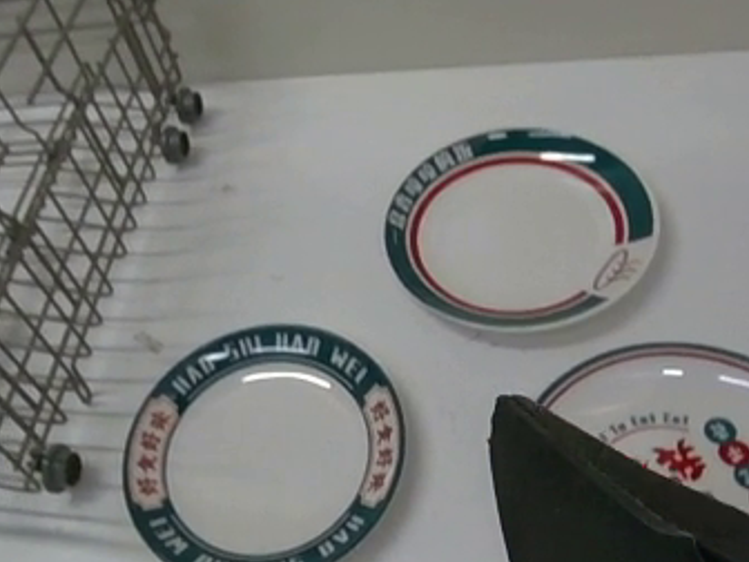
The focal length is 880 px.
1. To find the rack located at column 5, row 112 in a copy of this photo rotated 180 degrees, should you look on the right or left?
Right
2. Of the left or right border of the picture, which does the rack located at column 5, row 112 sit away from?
Right
